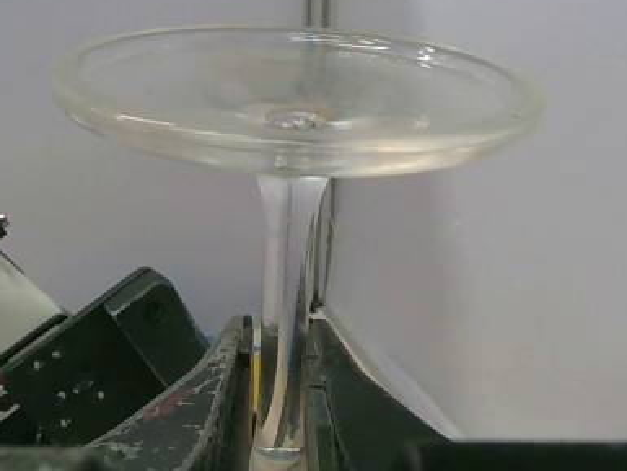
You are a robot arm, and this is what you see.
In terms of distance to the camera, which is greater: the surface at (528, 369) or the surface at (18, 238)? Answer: the surface at (18, 238)
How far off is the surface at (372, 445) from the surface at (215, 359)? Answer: 4.4 cm
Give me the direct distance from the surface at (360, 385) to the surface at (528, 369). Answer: 54.2 cm
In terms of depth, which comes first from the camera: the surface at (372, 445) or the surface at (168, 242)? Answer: the surface at (372, 445)
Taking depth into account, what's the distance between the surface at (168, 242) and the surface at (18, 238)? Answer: 18.3 cm
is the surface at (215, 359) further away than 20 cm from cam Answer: nope
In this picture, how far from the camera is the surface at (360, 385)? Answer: 10.1 cm
